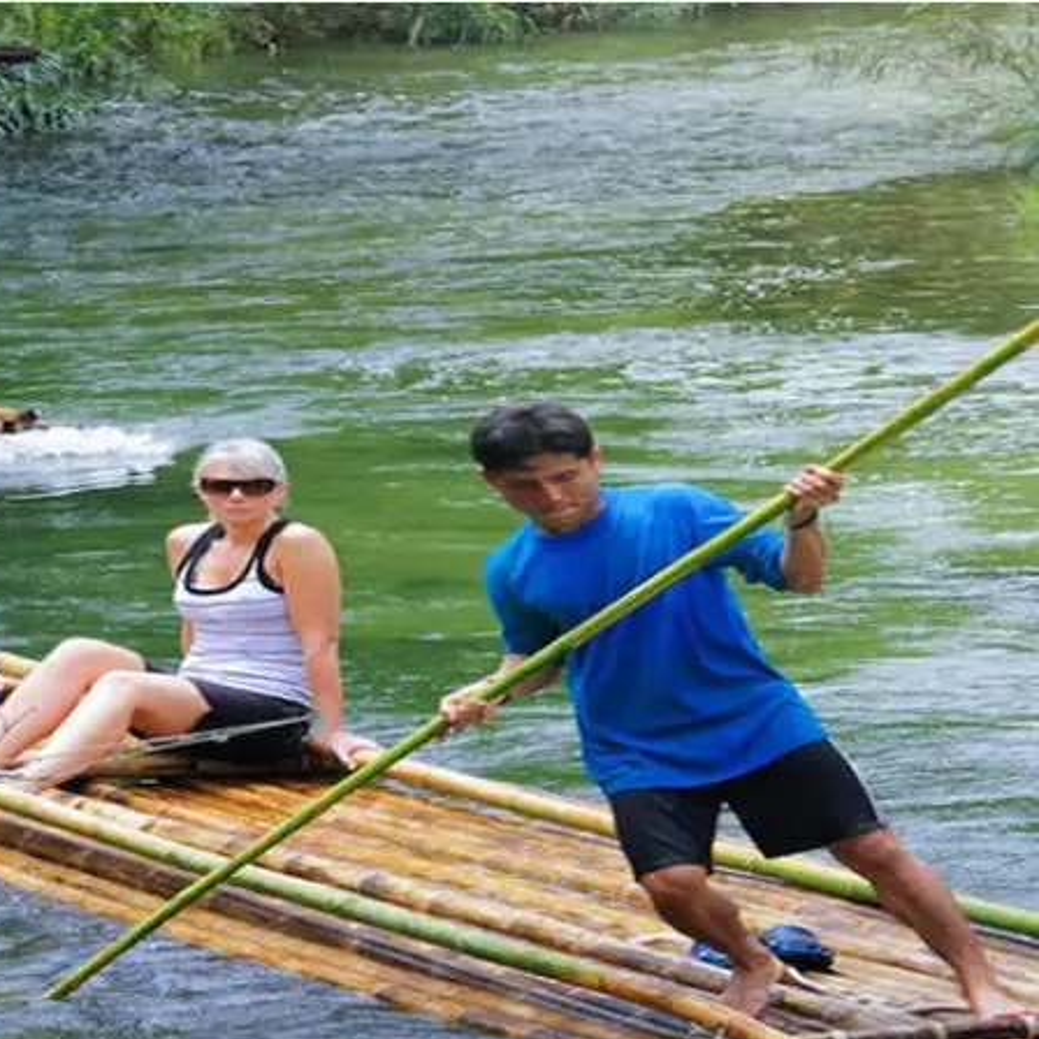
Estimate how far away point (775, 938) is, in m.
10.89
